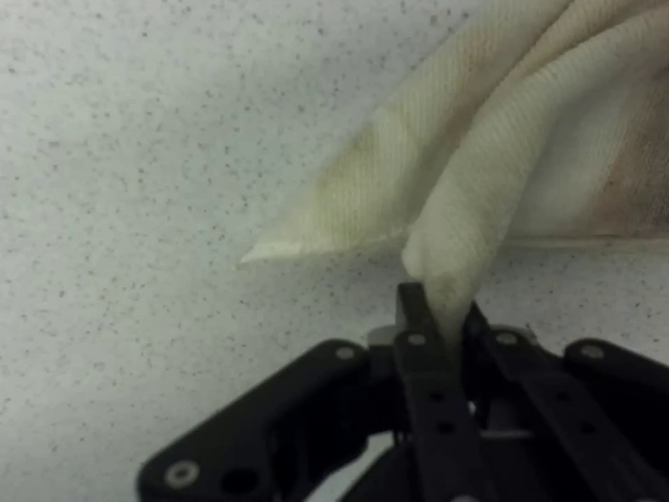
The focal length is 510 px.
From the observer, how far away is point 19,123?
0.176m

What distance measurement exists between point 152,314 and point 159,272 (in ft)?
0.074

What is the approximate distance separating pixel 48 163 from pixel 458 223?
14.5 cm

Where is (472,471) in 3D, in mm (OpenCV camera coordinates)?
(20, 33, 76)

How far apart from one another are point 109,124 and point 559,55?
152 millimetres

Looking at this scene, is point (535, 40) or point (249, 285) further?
point (249, 285)

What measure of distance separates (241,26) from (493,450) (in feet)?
0.478

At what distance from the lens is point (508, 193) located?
0.153 meters

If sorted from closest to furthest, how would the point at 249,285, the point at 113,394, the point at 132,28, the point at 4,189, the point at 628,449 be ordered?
the point at 628,449 → the point at 132,28 → the point at 4,189 → the point at 249,285 → the point at 113,394

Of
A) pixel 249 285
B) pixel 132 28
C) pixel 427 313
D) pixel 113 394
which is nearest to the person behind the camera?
pixel 427 313

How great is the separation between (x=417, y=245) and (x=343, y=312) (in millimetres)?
77

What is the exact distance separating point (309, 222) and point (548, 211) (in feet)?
0.302

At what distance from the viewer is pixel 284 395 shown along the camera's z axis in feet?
0.344

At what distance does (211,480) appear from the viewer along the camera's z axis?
0.084 metres

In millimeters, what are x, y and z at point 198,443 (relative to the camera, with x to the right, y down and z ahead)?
(-24, 35, 92)

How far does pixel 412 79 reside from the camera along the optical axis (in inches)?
6.88

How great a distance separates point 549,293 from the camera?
23.9 centimetres

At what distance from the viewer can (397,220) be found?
186 mm

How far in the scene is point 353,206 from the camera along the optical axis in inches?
7.12

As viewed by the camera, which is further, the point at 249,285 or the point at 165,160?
the point at 249,285

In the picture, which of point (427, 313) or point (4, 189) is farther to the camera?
point (4, 189)

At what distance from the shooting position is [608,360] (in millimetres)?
116

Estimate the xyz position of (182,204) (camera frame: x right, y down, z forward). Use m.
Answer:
(-0.059, -0.018, 0.198)
